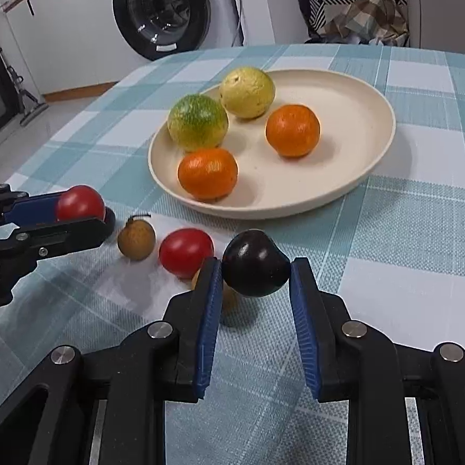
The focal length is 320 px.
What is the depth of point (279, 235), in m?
0.20
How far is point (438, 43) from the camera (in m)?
0.72
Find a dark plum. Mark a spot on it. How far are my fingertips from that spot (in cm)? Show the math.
Where the fingertips would meet: at (257, 279), depth: about 12.9 cm
Dark plum: at (256, 263), depth: about 11.5 cm
Ahead = object depth - fingertip depth = 11.5 - 12.9 = -1.4 cm
Right of the fingertips: about -0.1 cm
Down from the fingertips: about -1.0 cm
Straight-line distance = sqrt(ahead^2 + right^2 + down^2) = sqrt((-1.4)^2 + (-0.1)^2 + (-1.0)^2) = 1.7 cm
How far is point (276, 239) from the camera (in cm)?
19.7
